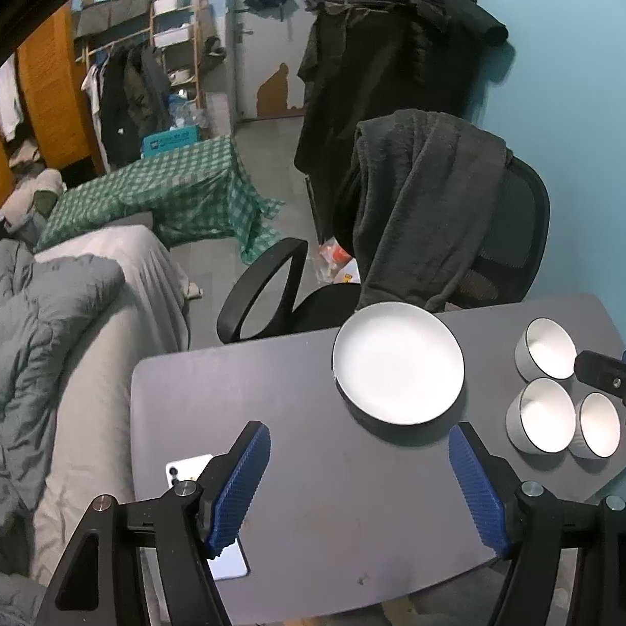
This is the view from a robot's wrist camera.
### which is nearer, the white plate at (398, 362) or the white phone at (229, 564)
The white phone.

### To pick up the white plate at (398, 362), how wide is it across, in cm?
17.4 centimeters.

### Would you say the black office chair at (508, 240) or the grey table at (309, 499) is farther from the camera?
The black office chair.

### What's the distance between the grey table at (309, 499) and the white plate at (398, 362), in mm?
219 millimeters.

